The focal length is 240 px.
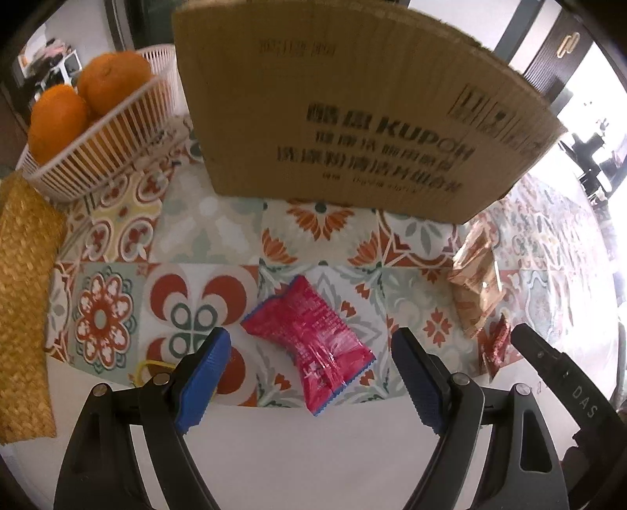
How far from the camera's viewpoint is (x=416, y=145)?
11.9 cm

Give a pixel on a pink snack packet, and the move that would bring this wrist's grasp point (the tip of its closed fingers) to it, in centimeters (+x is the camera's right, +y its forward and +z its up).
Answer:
[311, 345], offset (0.1, 0.0, -0.9)

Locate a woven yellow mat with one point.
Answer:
[24, 297]

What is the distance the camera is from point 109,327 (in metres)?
0.139

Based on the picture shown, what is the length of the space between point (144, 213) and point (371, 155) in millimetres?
190

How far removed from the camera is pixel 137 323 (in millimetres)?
145

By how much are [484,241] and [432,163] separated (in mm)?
85

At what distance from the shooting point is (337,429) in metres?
0.139

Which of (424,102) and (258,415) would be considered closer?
(424,102)

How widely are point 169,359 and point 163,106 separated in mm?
251

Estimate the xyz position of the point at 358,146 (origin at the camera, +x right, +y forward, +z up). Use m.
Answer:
(0.028, 0.127, 0.071)

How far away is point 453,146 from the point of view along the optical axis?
4.41 inches

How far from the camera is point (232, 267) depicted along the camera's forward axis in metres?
0.168

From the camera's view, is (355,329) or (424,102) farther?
(355,329)

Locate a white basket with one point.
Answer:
[98,152]

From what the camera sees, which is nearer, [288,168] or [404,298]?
[288,168]

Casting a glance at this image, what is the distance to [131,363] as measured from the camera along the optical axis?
0.134m

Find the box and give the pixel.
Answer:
(352, 114)

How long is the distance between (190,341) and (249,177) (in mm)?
123

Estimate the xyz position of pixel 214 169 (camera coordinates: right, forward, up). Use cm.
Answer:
(-6.7, 15.1, 6.8)

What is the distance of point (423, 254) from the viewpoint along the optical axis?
0.622 ft
